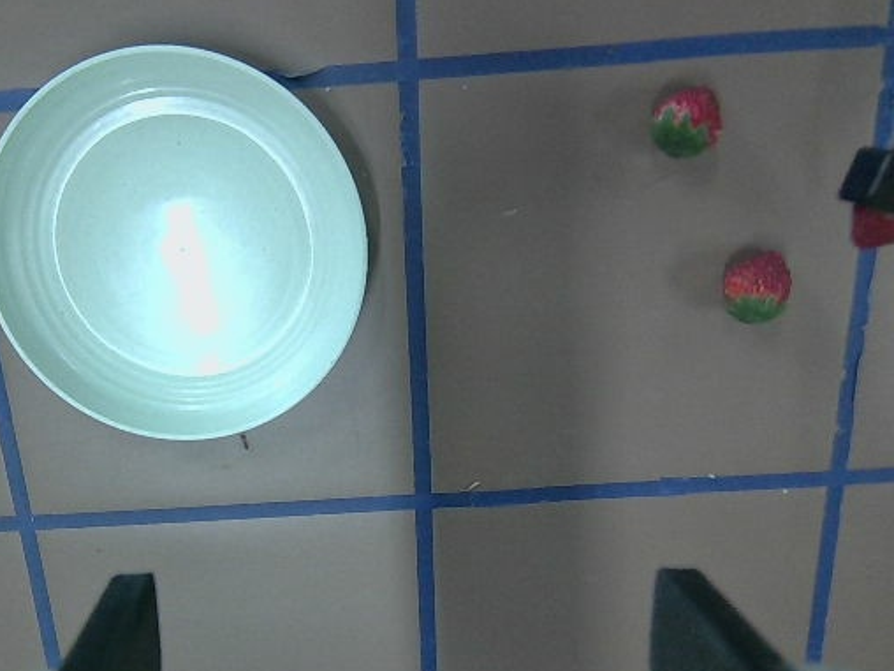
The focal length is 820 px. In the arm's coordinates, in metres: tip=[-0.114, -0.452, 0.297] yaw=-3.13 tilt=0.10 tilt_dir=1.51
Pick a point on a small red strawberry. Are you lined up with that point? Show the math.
Small red strawberry: at (688, 115)
Going straight down, the gripper lands at: (381, 291)
Gap right in the picture ≈ 0.145 m
Gap up in the picture ≈ 0.086 m
Picture right, in the arm's axes = (cos(yaw), sin(yaw)) = (cos(-3.13), sin(-3.13)) = (-1.000, -0.012)
Picture up, in the arm's axes = (-sin(yaw), cos(yaw)) = (0.012, -1.000)
Move = gap right × picture right + gap up × picture up = 0.145 × (-1.000, -0.012) + 0.086 × (0.012, -1.000) = (-0.144, -0.088) m
New position = tip + move = (-0.114, -0.452) + (-0.144, -0.088) = (-0.258, -0.540) m
Length of the move = √((-0.144)² + (-0.088)²) = 0.169 m
Lined up (within 0.02 m)? 0.169 ≥ 0.02, so no
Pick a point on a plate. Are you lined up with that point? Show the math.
Plate: at (173, 228)
Going straight down, the gripper lands at: (381, 291)
Gap right in the picture ≈ -0.109 m
Gap up in the picture ≈ 0.036 m
Picture right, in the arm's axes = (cos(yaw), sin(yaw)) = (cos(-3.13), sin(-3.13)) = (-1.000, -0.012)
Picture up, in the arm's axes = (-sin(yaw), cos(yaw)) = (0.012, -1.000)
Move = gap right × picture right + gap up × picture up = -0.109 × (-1.000, -0.012) + 0.036 × (0.012, -1.000) = (0.109, -0.035) m
New position = tip + move = (-0.114, -0.452) + (0.109, -0.035) = (-0.005, -0.487) m
Length of the move = √(0.109² + (-0.035)²) = 0.114 m
Lined up (within 0.02 m)? 0.114 ≥ 0.02, so no
